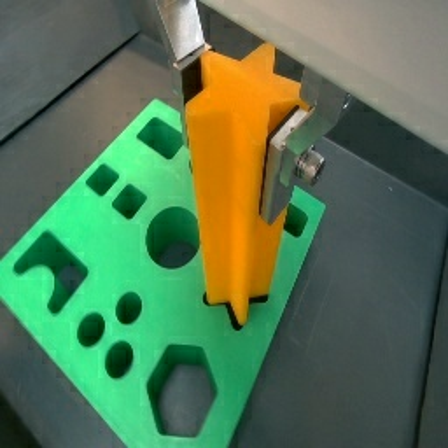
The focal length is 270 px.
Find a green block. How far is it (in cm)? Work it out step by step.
Position in the image: (97, 282)
Opposite edges: (48, 213), (265, 350)
Apparent size = √((265 − 48)² + (350 − 213)²) = 257 px
Actual size ≈ 22.7 cm
Depth = focal length × actual size / apparent size = 270 × 22.7 / 257 = 23.8 cm
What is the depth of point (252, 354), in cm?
21.5
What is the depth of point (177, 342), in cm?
21.8
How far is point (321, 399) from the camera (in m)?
0.249
